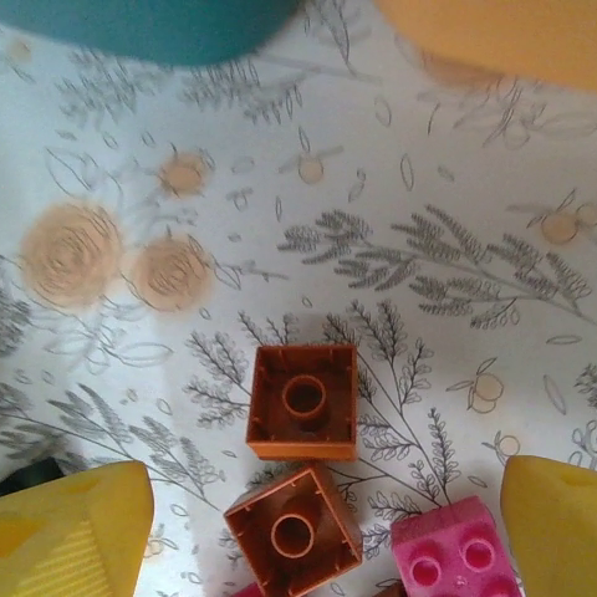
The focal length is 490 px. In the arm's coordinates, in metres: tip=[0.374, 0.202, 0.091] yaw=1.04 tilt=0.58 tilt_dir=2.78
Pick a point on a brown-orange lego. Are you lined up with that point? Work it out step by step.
Brown-orange lego: pixel (301, 419)
Where the gripper would land: (343, 443)
Gap right in the picture ~ -0.012 m
Gap up in the picture ~ 0.007 m
Picture right, in the arm's axes = (cos(yaw), sin(yaw)) = (cos(1.04), sin(1.04)) = (0.506, 0.862)
Picture up, in the arm's axes = (-sin(yaw), cos(yaw)) = (-0.862, 0.506)
Move = gap right * picture right + gap up * picture up = -0.012 * (0.506, 0.862) + 0.007 * (-0.862, 0.506) = (-0.012, -0.007) m
New position = tip + move = (0.374, 0.202) + (-0.012, -0.007) = (0.362, 0.195) m
Length of the move = sqrt((-0.012)**2 + (-0.007)**2) = 0.014 m
Lined up (within 0.02 m)? 0.014 < 0.02, so yes
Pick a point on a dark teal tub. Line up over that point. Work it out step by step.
Dark teal tub: pixel (166, 31)
Where the gripper would land: (343, 443)
Gap right in the picture ~ -0.052 m
Gap up in the picture ~ 0.127 m
Picture right, in the arm's axes = (cos(yaw), sin(yaw)) = (cos(1.04), sin(1.04)) = (0.506, 0.862)
Picture up, in the arm's axes = (-sin(yaw), cos(yaw)) = (-0.862, 0.506)
Move = gap right * picture right + gap up * picture up = -0.052 * (0.506, 0.862) + 0.127 * (-0.862, 0.506) = (-0.136, 0.019) m
New position = tip + move = (0.374, 0.202) + (-0.136, 0.019) = (0.238, 0.221) m
Length of the move = sqrt((-0.136)**2 + 0.019**2) = 0.137 m
Lined up already (within 0.02 m)? 0.137 >= 0.02, so no
